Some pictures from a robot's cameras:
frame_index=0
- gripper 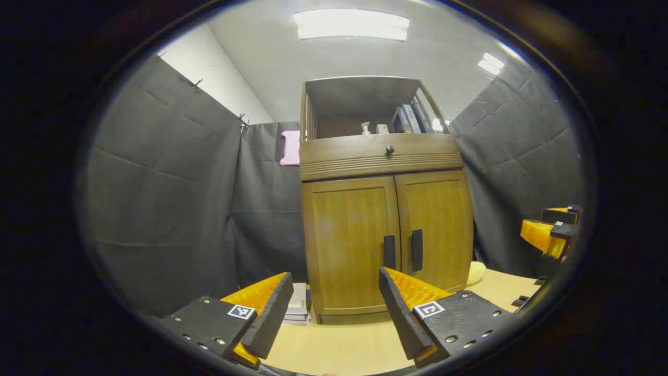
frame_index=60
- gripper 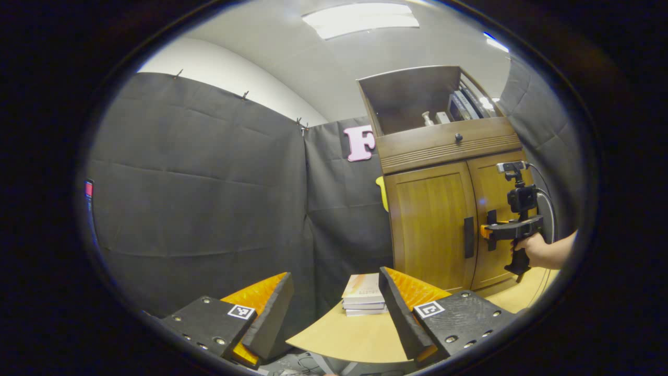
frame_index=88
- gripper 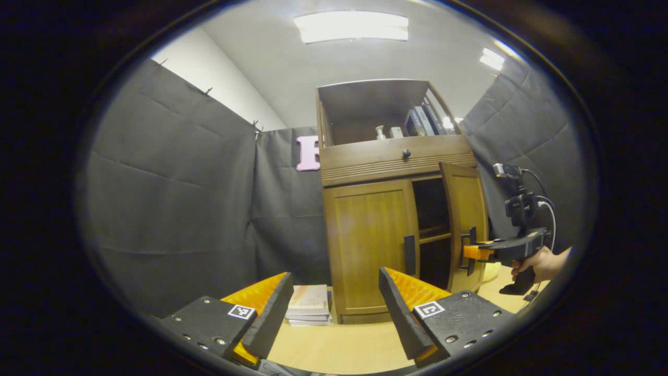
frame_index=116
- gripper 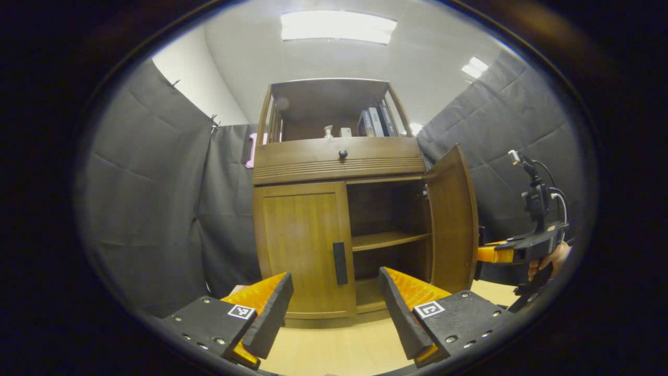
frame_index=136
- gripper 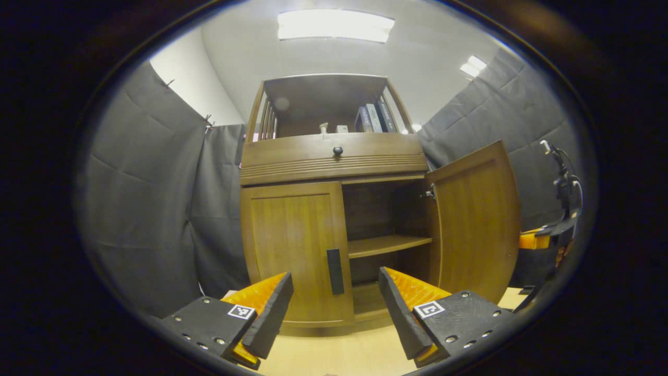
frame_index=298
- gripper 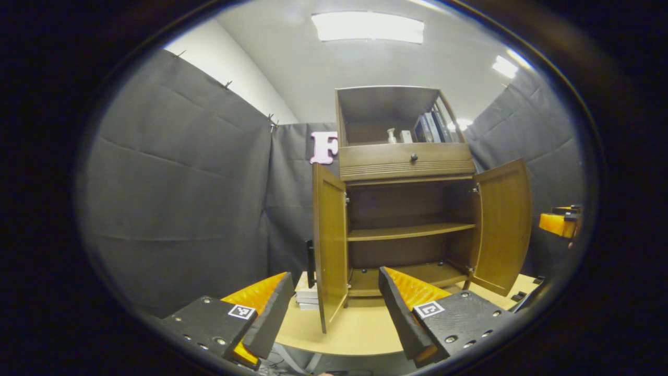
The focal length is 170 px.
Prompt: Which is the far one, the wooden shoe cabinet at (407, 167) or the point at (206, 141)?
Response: Ranking the wooden shoe cabinet at (407, 167) and the point at (206, 141) by depth, the farther comes out as the point at (206, 141).

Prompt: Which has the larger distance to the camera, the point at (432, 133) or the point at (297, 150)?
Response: In terms of distance to the camera, between the point at (432, 133) and the point at (297, 150) the larger belongs to the point at (297, 150).

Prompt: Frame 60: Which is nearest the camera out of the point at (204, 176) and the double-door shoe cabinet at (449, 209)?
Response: For the point at (204, 176) versus the double-door shoe cabinet at (449, 209), closer to the camera is the double-door shoe cabinet at (449, 209).

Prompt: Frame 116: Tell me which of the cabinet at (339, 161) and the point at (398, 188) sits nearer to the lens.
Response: Between the cabinet at (339, 161) and the point at (398, 188), the one that comes first in depth is the cabinet at (339, 161).

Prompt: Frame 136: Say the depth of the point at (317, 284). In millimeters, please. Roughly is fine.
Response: In camera coordinates, the point at (317, 284) has a depth of 417 mm.

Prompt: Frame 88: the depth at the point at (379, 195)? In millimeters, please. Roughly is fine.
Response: The distance between the lens and the point at (379, 195) is 536 mm.

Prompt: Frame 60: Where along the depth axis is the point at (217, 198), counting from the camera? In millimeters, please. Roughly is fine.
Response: The camera sees the point at (217, 198) at a depth of 664 mm.

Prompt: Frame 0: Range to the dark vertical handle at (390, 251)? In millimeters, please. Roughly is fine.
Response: In camera coordinates, the dark vertical handle at (390, 251) has a depth of 461 mm.

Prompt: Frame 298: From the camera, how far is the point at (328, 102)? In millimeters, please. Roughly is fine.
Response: The point at (328, 102) sits 2545 mm from the camera.

